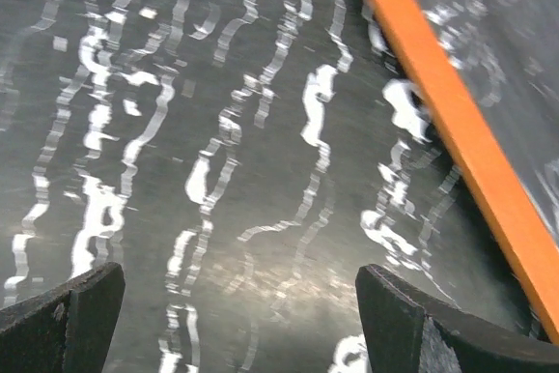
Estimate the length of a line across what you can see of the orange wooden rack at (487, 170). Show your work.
Real size ≈ 2.3 cm
Edge pixels: (467, 183), (507, 160)
Apparent size = √((507 - 467)² + (183 - 160)²) = 46 px
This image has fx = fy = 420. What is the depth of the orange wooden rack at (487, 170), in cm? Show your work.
Distance = focal length · real size / apparent size = 420 · 2.3 / 46 = 21.0 cm
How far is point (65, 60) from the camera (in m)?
0.26
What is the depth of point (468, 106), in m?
0.21
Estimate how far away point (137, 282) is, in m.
0.23
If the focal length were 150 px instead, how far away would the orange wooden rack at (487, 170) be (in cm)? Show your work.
Distance = focal length · real size / apparent size = 150 · 2.3 / 46 = 7.5 cm
